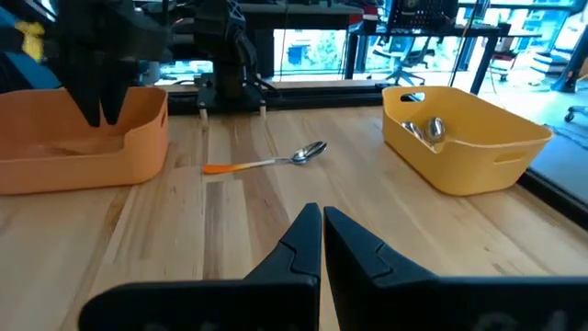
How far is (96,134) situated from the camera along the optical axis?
0.43 metres

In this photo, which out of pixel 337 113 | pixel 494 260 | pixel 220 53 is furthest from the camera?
pixel 337 113

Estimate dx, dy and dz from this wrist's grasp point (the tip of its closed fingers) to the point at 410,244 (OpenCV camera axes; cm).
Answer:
(10.2, 6.1, 19.2)

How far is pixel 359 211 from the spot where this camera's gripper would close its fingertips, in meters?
0.24

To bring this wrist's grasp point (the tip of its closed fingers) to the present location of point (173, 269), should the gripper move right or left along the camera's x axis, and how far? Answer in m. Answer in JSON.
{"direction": "left", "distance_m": 0.122}

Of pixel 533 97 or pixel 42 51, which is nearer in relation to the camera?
pixel 42 51

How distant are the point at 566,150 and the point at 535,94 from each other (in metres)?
1.40

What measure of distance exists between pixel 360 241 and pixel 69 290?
274mm

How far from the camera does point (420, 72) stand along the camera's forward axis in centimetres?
334.5

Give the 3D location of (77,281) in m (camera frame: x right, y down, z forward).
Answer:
(-0.186, 0.097, 0.247)

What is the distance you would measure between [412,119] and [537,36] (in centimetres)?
424.1

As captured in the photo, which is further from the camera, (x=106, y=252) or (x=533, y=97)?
(x=533, y=97)

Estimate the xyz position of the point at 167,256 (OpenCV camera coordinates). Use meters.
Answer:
(-0.122, 0.084, 0.274)

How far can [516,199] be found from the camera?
1.218ft

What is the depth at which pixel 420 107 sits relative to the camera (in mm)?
498

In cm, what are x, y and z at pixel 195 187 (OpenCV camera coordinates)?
(-12.7, 2.6, 36.4)

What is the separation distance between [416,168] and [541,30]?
436.7cm

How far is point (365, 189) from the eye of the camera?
1.235 feet

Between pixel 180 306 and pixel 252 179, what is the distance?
1.153 ft

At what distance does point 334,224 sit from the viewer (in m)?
0.09

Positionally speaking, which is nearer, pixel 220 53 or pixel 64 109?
pixel 64 109

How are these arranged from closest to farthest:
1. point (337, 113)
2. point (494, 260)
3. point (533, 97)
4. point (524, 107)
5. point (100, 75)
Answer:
point (494, 260), point (100, 75), point (337, 113), point (524, 107), point (533, 97)

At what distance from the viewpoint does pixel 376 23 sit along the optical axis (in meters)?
2.13

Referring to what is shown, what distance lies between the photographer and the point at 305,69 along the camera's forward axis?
10.769 feet

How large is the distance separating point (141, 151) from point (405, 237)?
0.30 meters

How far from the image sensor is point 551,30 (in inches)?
136.52

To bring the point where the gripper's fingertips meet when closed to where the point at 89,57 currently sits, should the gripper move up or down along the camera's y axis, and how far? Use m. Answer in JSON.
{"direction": "up", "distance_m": 0.128}
